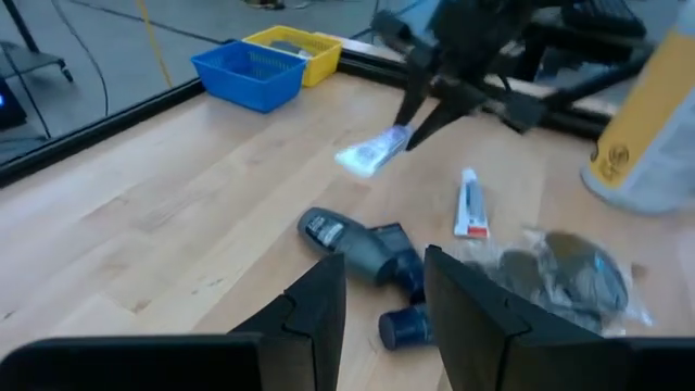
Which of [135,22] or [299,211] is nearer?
[299,211]

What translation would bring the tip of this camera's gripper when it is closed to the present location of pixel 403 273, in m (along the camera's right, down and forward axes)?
(0.036, 0.045, 0.195)

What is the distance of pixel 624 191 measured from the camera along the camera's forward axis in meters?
0.408

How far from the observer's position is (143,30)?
10.604 ft

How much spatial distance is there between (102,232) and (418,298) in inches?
12.26

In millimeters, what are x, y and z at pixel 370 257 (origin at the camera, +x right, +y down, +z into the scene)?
(17, 49, 293)

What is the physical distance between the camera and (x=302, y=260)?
336mm

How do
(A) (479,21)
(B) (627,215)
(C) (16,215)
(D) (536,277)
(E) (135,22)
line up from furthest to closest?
(E) (135,22) → (B) (627,215) → (C) (16,215) → (D) (536,277) → (A) (479,21)

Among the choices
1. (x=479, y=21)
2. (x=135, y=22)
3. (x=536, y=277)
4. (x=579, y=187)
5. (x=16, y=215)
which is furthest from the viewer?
(x=135, y=22)

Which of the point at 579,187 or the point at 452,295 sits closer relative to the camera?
the point at 452,295

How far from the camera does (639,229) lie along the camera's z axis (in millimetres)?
395

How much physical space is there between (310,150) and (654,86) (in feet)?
1.277

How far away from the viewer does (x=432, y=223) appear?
385 millimetres

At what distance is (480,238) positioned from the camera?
369 millimetres

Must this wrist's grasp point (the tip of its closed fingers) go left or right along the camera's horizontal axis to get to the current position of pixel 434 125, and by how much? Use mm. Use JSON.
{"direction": "right", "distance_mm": 68}

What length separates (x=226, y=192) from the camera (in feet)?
1.317

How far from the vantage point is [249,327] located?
2.43 inches

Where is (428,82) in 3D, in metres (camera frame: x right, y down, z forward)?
(0.071, -0.107, 0.322)

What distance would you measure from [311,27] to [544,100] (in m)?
3.506

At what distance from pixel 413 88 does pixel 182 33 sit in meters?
3.648

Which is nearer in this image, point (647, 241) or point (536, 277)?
point (536, 277)

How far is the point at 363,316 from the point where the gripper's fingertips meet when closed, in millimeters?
202

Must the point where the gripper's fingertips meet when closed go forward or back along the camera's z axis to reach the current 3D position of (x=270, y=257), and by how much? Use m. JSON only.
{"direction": "forward", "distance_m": 0.226}

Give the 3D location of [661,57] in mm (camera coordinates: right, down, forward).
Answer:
(316, -144, 353)

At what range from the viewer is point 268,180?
421 millimetres

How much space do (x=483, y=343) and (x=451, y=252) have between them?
0.972 ft

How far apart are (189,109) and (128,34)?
3.444 metres
